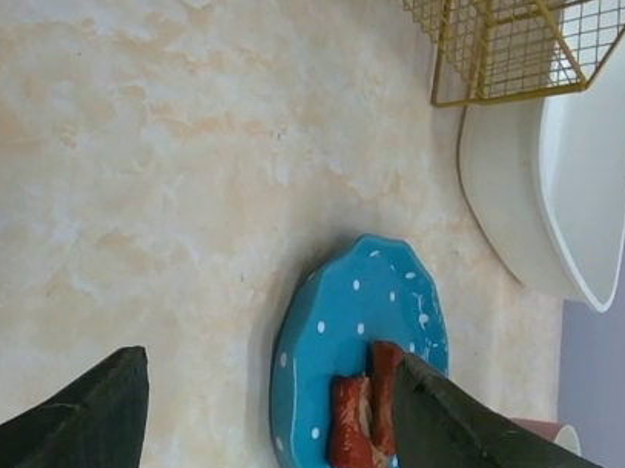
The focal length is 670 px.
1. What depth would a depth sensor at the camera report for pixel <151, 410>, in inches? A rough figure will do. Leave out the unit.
12
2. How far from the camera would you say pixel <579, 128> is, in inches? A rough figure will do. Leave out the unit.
32
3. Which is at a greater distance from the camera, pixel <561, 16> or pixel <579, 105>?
pixel <579, 105>
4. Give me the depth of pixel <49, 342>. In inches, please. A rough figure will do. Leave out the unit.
10
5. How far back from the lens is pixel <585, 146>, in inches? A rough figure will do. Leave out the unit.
32
